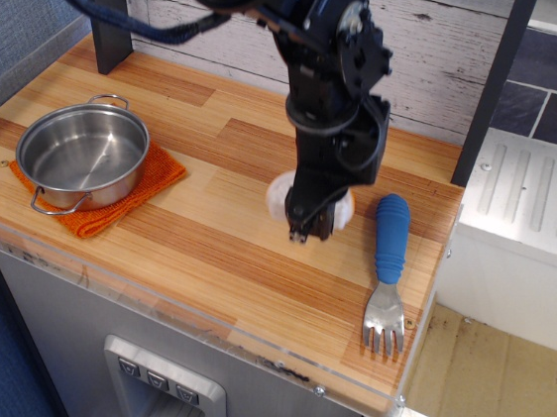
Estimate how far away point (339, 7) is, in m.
0.255
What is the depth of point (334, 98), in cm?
30.9
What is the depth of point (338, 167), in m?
0.352
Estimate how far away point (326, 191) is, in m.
0.352
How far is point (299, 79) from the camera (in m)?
0.311
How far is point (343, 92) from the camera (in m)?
0.314
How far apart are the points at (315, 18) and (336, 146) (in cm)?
10.4
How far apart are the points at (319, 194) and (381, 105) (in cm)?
6.2
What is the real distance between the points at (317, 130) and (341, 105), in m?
0.018
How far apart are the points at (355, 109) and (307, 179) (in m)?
0.055
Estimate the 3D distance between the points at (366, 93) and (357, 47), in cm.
4.2
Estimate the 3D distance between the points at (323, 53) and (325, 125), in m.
0.062
